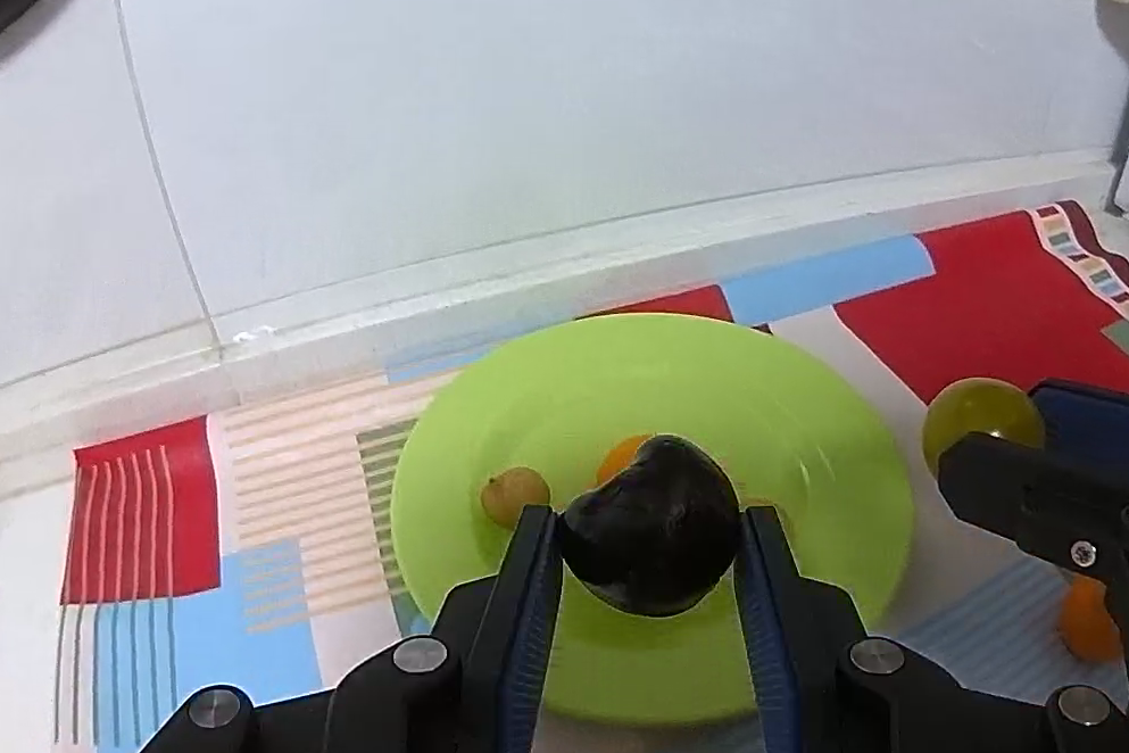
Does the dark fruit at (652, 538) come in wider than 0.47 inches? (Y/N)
Y.
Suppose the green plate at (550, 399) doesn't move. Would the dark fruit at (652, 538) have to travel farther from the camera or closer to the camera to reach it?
Farther.
